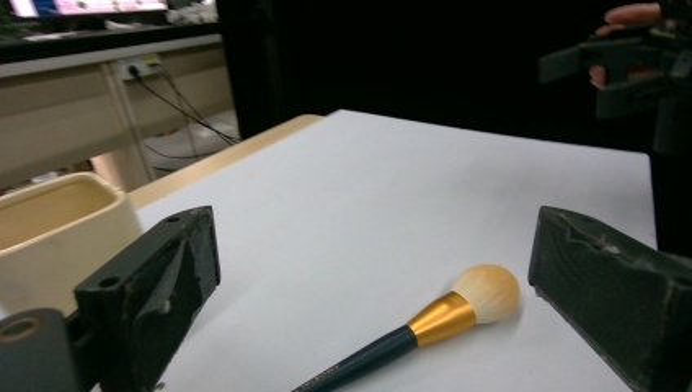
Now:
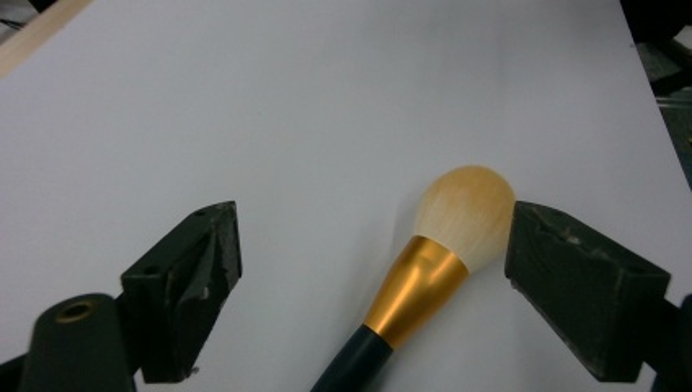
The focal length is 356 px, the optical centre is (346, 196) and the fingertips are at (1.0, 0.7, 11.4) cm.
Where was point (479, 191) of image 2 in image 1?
[492, 275]
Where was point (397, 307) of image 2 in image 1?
[428, 321]
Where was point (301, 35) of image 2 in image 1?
[411, 177]
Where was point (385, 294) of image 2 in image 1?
[423, 313]
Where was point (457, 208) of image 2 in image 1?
[476, 280]
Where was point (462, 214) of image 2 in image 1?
[479, 284]
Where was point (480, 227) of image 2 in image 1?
[488, 293]
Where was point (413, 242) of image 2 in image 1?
[447, 293]
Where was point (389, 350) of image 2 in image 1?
[415, 344]
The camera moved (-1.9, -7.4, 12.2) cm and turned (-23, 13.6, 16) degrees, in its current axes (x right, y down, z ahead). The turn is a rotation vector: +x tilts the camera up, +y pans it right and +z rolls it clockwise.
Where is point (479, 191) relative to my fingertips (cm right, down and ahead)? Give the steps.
Same point in image 1: (492, 275)
Lens distortion: small
With the camera's turn undone = (492, 275) rotated by (23, -13.6, -16) degrees = (397, 101)
Disparity in y = 101 - 191 = -90 px
Pixels from centre = 101 - 196 = -95 px
Depth = (focal length × move down - pixels from centre × move ahead) / disparity = (356 × (-7.4) - (-95) × 12.2) / (-90) = (-2634.4 - (-1159)) / (-90) = -1475.4 / (-90) = 16.4 cm
Right of the camera = (x - centre x) × depth / focal length = (479 - 346) × 16.4 / 356 = 6.1 cm
Down from the camera = (y - centre y) × depth / focal length = (191 - 196) × 16.4 / 356 = -0.2 cm
Offset = (right, down, depth) - fingertips = (6.1, -0.2, 16.4) - (1.0, 0.7, 11.4) = (5.1, -0.9, 5.0) cm
If I closed now, would that point be between the fingertips? no
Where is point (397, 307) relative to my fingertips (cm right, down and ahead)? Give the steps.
Same point in image 1: (428, 321)
Lens distortion: small
With the camera's turn undone = (428, 321) rotated by (23, -13.6, -16) degrees = (350, 159)
Disparity in y = 159 - 307 = -148 px
Pixels from centre = 159 - 196 = -37 px
Depth = (focal length × move down - pixels from centre × move ahead) / disparity = (356 × (-7.4) - (-37) × 12.2) / (-148) = (-2634.4 - (-451.4)) / (-148) = -2183 / (-148) = 14.8 cm
Right of the camera = (x - centre x) × depth / focal length = (397 - 346) × 14.8 / 356 = 2.1 cm
Down from the camera = (y - centre y) × depth / focal length = (307 - 196) × 14.8 / 356 = 4.6 cm
Offset = (right, down, depth) - fingertips = (2.1, 4.6, 14.8) - (1.0, 0.7, 11.4) = (1.1, 3.9, 3.4) cm
If I closed now, would that point be between the fingertips? no
